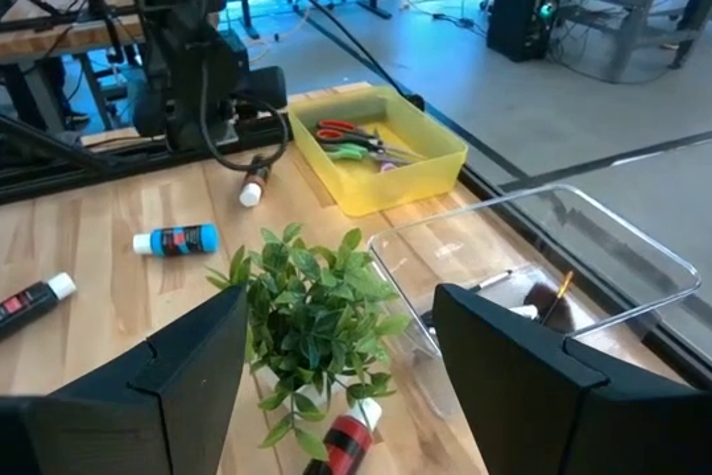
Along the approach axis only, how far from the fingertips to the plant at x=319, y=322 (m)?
0.161
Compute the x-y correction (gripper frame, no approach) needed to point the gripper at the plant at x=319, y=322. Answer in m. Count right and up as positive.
[-0.004, -0.106]
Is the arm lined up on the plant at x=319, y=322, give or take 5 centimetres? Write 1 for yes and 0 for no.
0
